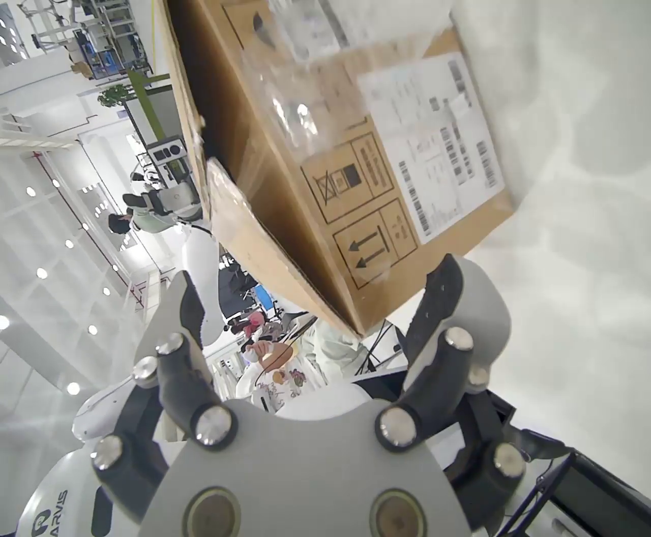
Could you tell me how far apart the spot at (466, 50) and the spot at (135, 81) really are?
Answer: 191.1 cm.
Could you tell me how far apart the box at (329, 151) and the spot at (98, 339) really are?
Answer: 675.8 cm.
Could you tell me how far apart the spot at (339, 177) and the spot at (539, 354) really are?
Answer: 26.7 cm.
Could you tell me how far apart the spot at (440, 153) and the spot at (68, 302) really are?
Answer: 676.6 cm.
